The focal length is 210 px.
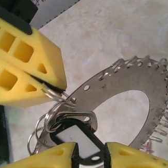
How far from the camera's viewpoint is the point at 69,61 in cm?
49.9

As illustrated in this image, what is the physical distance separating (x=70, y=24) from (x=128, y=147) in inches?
21.12

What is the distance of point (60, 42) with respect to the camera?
21.85 inches

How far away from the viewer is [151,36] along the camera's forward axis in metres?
0.42

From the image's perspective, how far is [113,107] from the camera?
377 millimetres

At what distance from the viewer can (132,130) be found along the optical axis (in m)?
0.34

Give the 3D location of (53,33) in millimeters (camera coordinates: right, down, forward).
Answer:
(-89, -148, 595)

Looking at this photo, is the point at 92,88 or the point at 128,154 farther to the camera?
the point at 92,88

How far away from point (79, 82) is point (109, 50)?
9.7cm

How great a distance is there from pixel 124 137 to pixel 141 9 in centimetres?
31.0

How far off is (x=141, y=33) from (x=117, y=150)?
40.0 cm

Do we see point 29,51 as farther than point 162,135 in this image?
No

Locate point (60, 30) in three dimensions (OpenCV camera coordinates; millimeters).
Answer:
(-68, -153, 585)

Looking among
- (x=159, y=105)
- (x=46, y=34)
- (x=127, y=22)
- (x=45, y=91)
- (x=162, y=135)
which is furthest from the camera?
(x=46, y=34)

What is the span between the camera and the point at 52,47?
0.13 metres

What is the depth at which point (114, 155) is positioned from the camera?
0.08m

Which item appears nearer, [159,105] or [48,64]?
[48,64]

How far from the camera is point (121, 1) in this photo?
20.82 inches

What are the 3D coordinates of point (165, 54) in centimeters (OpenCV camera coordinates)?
(15.6, -5.7, 38.5)

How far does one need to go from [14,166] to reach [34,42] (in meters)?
0.07

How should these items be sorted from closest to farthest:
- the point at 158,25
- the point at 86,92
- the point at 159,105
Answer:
the point at 86,92 → the point at 159,105 → the point at 158,25

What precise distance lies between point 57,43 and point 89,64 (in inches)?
5.62

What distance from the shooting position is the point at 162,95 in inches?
6.76
